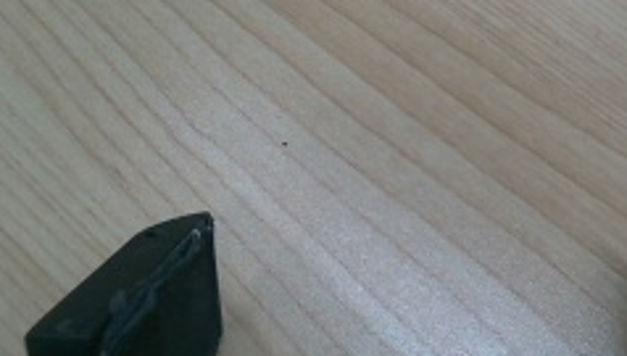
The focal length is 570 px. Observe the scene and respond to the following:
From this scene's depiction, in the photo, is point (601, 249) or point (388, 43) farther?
point (388, 43)

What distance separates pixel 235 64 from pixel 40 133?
0.045 m

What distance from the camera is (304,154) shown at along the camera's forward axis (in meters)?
0.123

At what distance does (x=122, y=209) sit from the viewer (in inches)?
4.75

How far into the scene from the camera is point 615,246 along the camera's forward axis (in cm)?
10.3

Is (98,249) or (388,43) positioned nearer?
(98,249)

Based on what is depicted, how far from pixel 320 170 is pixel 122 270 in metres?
0.053

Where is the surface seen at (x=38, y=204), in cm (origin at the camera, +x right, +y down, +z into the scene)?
(-5.5, 0.6, 12.4)

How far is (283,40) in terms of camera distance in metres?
0.141

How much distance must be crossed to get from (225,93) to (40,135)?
0.040 metres

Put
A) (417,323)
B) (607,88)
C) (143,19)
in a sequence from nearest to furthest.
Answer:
1. (417,323)
2. (607,88)
3. (143,19)

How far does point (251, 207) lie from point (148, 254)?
4.0cm

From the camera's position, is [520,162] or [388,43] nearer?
[520,162]

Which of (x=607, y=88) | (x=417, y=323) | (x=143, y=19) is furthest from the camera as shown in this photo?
(x=143, y=19)

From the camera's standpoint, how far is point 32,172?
12.8 cm

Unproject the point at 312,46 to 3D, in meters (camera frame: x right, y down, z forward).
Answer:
(0.000, -0.031, 0.139)

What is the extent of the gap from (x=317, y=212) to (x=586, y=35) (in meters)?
0.078

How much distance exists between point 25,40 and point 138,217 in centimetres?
6.1

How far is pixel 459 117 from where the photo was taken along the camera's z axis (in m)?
0.123

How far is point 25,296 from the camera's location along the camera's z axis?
11.3 cm

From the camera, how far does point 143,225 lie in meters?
0.118

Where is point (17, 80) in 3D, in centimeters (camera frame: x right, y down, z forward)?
(-6.7, -2.2, 14.3)

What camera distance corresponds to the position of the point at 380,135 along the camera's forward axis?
12.3 cm
